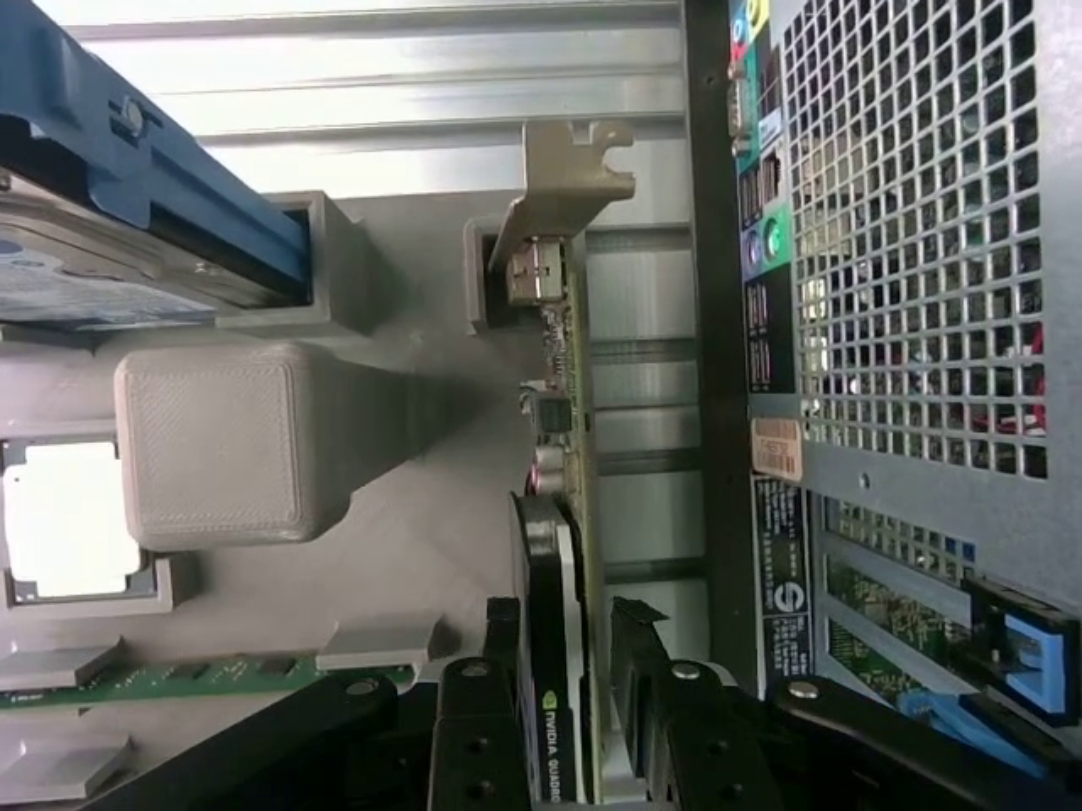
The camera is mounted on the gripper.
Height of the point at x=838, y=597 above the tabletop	2.4 cm
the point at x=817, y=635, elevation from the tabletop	1.5 cm
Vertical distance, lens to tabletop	23.2 cm
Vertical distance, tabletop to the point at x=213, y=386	13.9 cm
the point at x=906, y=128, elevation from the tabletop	10.8 cm
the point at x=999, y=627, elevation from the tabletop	13.1 cm
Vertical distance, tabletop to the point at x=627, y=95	0.0 cm
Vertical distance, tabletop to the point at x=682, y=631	0.0 cm
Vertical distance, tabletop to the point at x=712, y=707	14.1 cm
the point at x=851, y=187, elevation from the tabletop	8.7 cm
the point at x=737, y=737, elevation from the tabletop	14.9 cm
